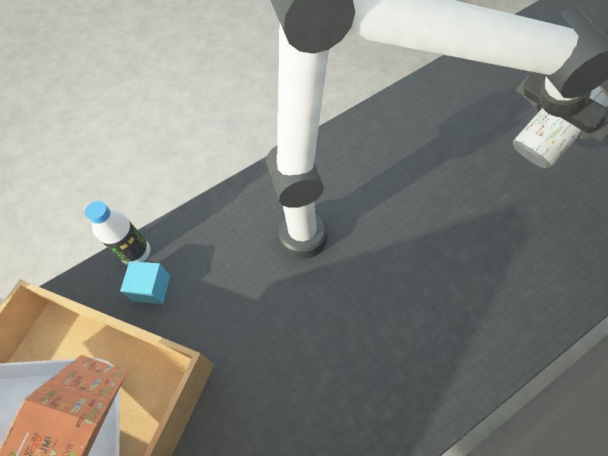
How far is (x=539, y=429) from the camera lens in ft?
3.018

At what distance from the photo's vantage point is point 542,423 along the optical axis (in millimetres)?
942

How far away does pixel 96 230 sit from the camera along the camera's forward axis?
0.623 metres

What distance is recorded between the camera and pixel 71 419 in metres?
0.334

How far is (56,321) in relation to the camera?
26.49 inches

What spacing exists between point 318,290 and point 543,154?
382mm

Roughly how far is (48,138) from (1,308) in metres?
1.549

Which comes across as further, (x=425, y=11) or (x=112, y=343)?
(x=112, y=343)

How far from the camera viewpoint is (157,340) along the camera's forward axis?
0.575 m

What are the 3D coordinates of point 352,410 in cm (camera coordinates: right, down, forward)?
(6.5, 24.6, 58.8)

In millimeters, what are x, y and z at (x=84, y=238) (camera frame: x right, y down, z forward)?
(-832, 39, 1649)

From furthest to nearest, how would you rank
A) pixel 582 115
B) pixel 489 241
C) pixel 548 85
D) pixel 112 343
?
pixel 489 241 > pixel 112 343 > pixel 582 115 > pixel 548 85

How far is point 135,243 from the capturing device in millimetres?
676

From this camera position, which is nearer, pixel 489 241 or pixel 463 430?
pixel 463 430

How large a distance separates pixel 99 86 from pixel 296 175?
6.198ft

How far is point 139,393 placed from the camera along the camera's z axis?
2.014ft

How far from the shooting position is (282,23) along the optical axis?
33.8 centimetres

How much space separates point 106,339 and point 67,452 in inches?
13.52

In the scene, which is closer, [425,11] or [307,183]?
[425,11]

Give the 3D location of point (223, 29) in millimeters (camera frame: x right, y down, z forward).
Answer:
(-401, -994, 2175)

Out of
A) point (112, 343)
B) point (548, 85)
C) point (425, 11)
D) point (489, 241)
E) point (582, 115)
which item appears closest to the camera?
point (425, 11)

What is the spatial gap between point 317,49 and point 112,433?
52.9cm

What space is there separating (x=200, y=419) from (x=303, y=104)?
44.2 centimetres
